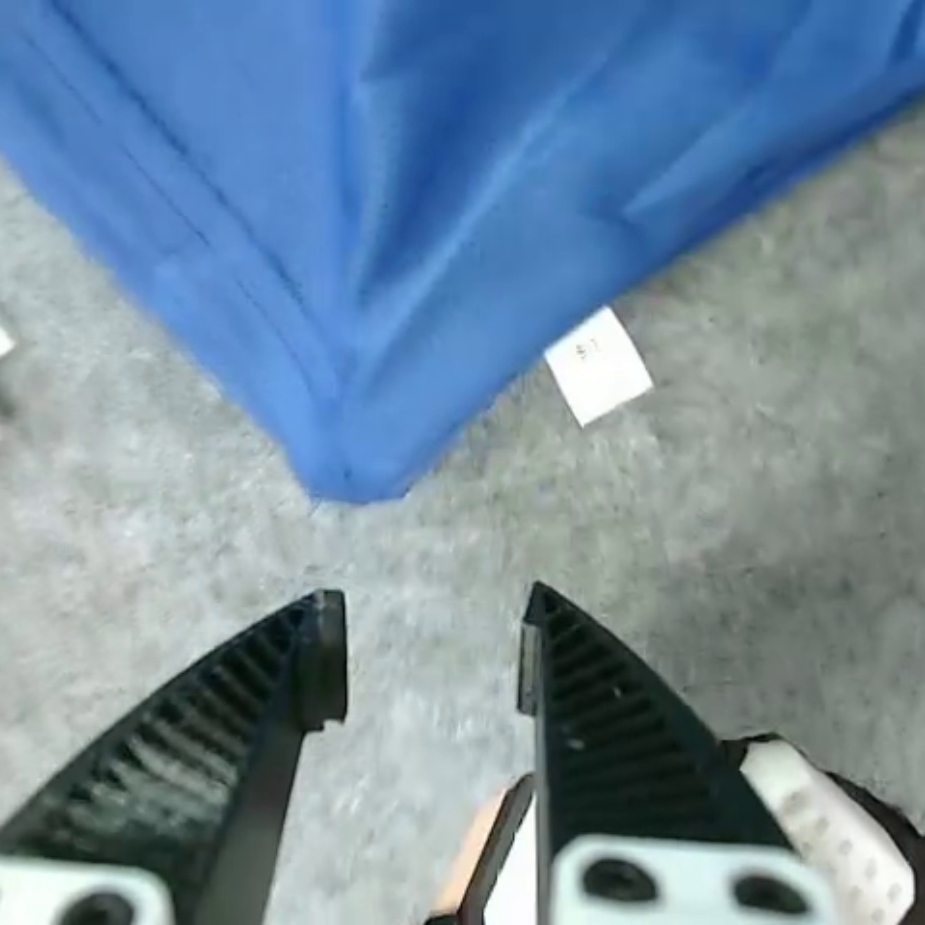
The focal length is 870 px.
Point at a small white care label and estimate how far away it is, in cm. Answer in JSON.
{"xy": [596, 369], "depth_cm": 18.2}
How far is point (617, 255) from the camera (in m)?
0.167
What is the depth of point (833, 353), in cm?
18.0
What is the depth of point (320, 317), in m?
0.173
